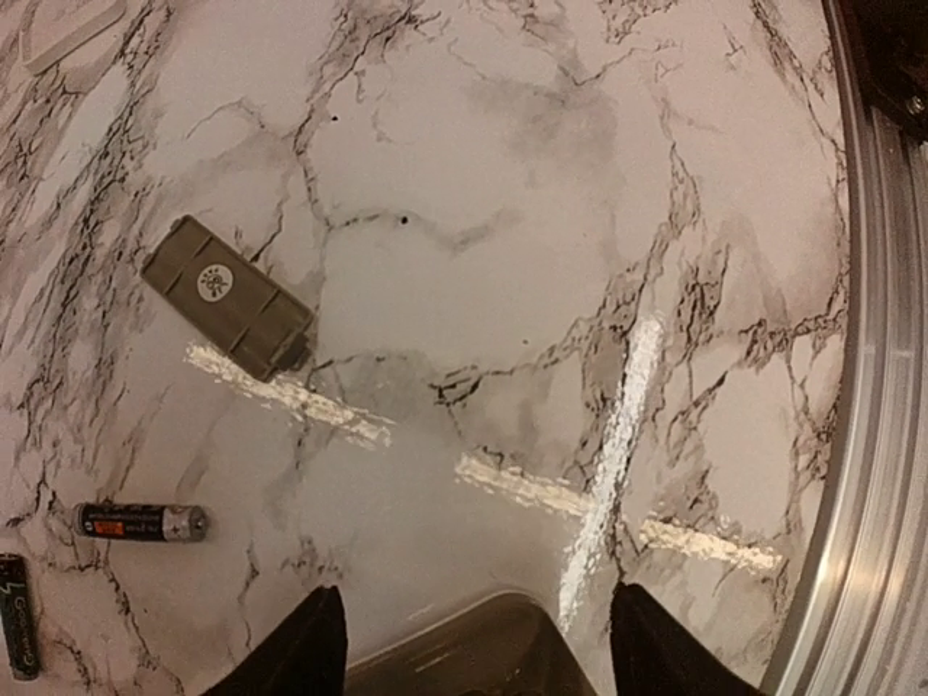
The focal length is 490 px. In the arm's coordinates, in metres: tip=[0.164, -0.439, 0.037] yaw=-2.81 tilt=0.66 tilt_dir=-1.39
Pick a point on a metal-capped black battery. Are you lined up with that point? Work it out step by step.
Metal-capped black battery: at (134, 522)
Spot straight below the gripper: (467, 585)
Offset right in the image ≈ -0.090 m
Offset up in the image ≈ 0.013 m
Image right, in the arm's axes = (cos(yaw), sin(yaw)) = (cos(-2.81), sin(-2.81)) = (-0.946, -0.326)
Image up, in the arm's axes = (-sin(yaw), cos(yaw)) = (0.326, -0.946)
Move = offset right × image right + offset up × image up = -0.090 × (-0.946, -0.326) + 0.013 × (0.326, -0.946) = (0.089, 0.017) m
Goal = tip + move = (0.164, -0.439) + (0.089, 0.017) = (0.253, -0.422) m
Length of the move = √(0.089² + 0.017²) = 0.091 m
Lined up (within 0.02 m)? 0.091 ≥ 0.02, so no
